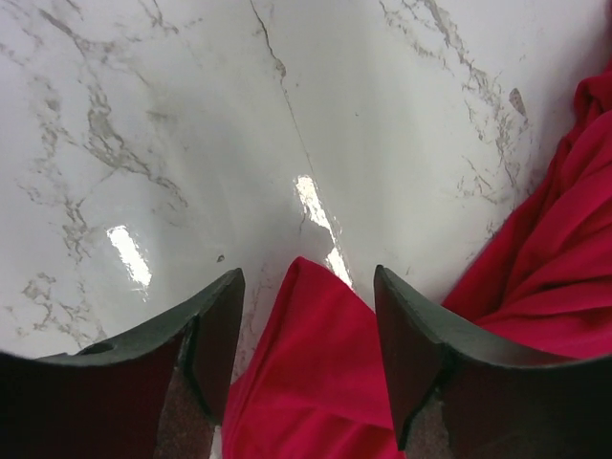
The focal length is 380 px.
Input: By how much does the camera's distance to the surface at (227, 77) exceed its distance to the surface at (409, 308)?
Output: 4.8 centimeters
Input: So how far away from us is the surface at (185, 354) in this picture?
Output: 8.1 centimeters
Input: Can you tell me which is farther away, the surface at (408, 386) or the surface at (394, 185)?
Output: the surface at (394, 185)
Input: The surface at (351, 271) is less than 40 centimeters from camera, true? (yes/no)
Output: yes
Input: If I'm looking through this camera, how far away is the surface at (391, 245)?
Output: 18.4 centimeters
